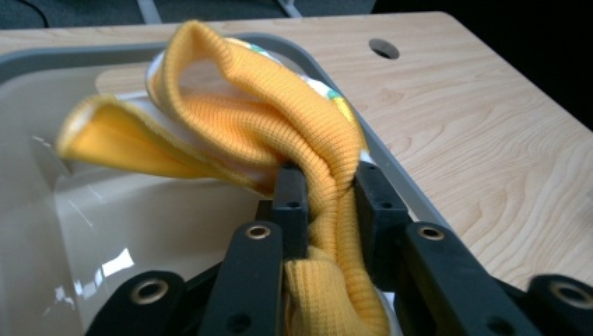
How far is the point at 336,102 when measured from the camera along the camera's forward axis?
0.118 metres

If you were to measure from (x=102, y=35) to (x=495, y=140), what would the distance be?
466 mm

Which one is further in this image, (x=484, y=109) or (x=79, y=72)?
(x=484, y=109)

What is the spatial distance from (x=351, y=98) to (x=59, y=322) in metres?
0.317

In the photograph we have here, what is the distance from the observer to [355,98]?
0.356 m

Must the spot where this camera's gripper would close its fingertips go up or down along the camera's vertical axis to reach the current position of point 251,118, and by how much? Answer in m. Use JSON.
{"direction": "up", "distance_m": 0.024}

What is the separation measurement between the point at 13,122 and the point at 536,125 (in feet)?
1.869

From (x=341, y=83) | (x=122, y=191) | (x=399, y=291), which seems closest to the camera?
(x=399, y=291)

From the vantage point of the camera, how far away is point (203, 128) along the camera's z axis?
0.097 m

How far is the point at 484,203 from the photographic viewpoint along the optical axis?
313 millimetres

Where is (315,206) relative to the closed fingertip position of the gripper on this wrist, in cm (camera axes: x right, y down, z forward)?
(-0.4, 0.5, -1.8)

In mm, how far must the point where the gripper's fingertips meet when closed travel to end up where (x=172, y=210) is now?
145

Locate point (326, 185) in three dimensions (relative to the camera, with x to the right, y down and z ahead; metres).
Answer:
(0.009, 0.005, 0.096)

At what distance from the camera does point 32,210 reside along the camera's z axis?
17.1 centimetres

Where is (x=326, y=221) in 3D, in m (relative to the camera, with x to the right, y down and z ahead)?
(0.009, 0.016, 0.093)

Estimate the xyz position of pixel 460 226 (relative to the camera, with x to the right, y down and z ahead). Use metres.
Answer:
(0.156, 0.055, 0.287)

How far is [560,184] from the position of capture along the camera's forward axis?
0.369m

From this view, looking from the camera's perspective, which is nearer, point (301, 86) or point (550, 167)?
point (301, 86)

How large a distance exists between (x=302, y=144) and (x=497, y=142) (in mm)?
382

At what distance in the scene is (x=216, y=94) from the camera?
10.5cm

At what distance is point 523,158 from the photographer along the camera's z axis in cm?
37.8

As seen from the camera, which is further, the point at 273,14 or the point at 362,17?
the point at 273,14

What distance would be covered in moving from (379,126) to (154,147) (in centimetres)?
26.9

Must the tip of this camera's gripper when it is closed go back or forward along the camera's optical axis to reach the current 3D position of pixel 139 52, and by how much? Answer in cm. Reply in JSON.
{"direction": "forward", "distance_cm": 6.9}

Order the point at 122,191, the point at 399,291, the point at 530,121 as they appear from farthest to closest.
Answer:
the point at 530,121
the point at 122,191
the point at 399,291

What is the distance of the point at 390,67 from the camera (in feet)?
1.370

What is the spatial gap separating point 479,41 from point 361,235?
0.618 m
